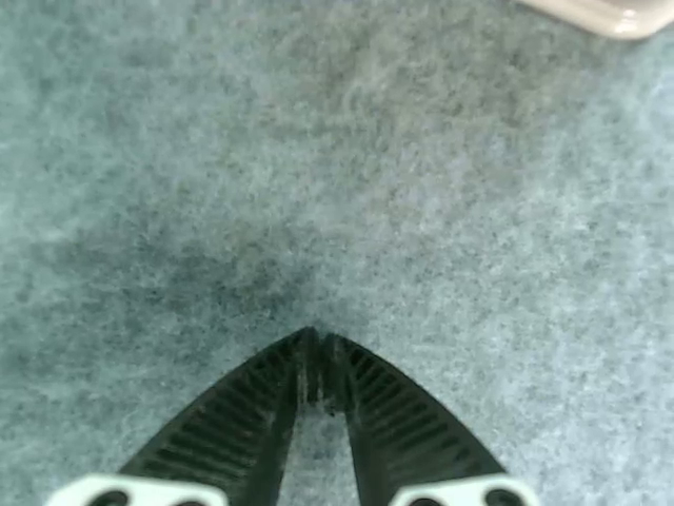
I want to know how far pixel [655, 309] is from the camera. around 5.6 inches
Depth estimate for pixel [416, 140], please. around 5.5 inches
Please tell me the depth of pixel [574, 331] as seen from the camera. around 5.6 inches
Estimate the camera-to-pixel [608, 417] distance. around 5.6 inches
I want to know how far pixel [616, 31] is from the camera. around 5.4 inches
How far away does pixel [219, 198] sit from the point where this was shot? around 5.5 inches
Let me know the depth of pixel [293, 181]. around 5.5 inches
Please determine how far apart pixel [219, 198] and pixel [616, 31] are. around 4.9 inches
